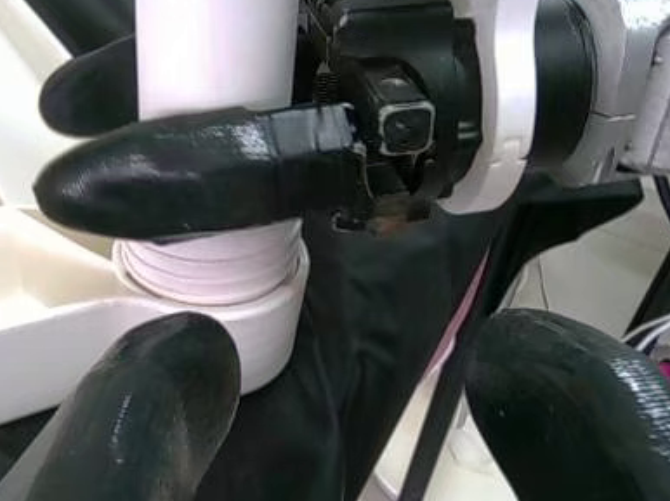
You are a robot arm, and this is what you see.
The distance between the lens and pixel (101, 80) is 0.192 m.
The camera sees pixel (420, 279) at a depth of 0.259 m.
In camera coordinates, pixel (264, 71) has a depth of 0.158 m.
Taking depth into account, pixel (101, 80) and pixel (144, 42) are 0.041 m apart.
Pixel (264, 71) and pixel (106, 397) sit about 0.104 m from each other.
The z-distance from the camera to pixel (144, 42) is 0.157 m.
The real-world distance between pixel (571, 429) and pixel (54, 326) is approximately 0.130 m.
